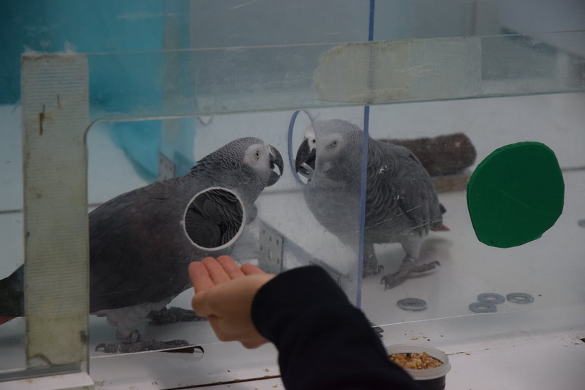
> Width of the green circular sticker near 515,195 please. A rough figure will do.
Approx. 9 centimetres.
> In this picture, how far from the camera is the plastic food bowl near 426,373? A rough figure will do.
Approx. 80 centimetres.
> Depth to the green circular sticker near 515,195, please. A rough figure will do.
Approx. 90 centimetres.
> Measure the straight-line distance from the green circular sticker near 515,195 to the plastic food bowl near 426,373. A rough figure will do.
Approx. 20 centimetres.
